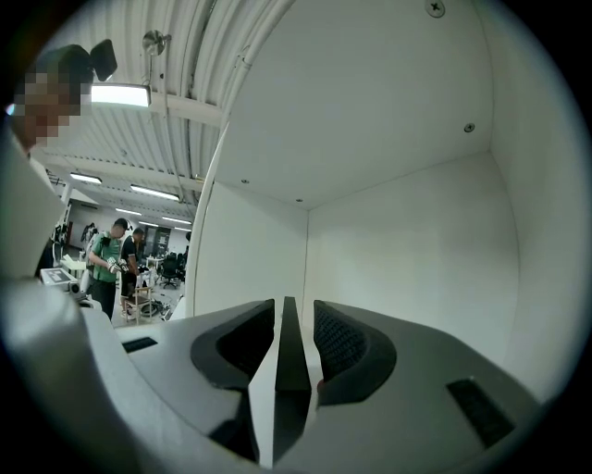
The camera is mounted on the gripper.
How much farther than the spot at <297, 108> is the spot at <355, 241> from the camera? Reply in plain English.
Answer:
Seen from the camera, the spot at <355, 241> lies further off than the spot at <297, 108> by about 0.136 meters.
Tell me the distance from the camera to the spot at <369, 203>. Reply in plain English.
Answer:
The distance between the lens and the spot at <369, 203> is 0.233 meters.
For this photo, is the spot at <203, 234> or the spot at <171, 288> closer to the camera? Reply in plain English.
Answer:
Looking at the spot at <203, 234> and the spot at <171, 288>, what sits nearer the lens is the spot at <203, 234>.
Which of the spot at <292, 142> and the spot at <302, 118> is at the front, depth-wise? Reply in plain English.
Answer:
Out of the spot at <292, 142> and the spot at <302, 118>, closest to the camera is the spot at <302, 118>.
